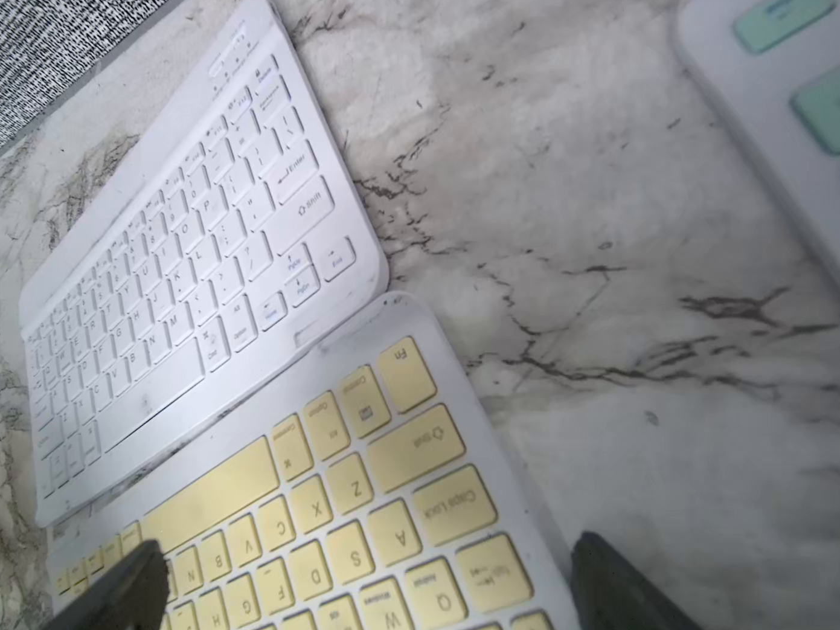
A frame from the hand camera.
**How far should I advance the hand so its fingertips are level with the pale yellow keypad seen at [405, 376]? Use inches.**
Roughly 1.8 inches.

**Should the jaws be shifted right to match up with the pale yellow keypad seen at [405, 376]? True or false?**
True

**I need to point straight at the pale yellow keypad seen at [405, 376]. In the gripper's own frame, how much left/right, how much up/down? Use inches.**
Right: 0.5 inches, up: 0.9 inches.

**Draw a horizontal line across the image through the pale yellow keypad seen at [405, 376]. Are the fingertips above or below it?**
Below.

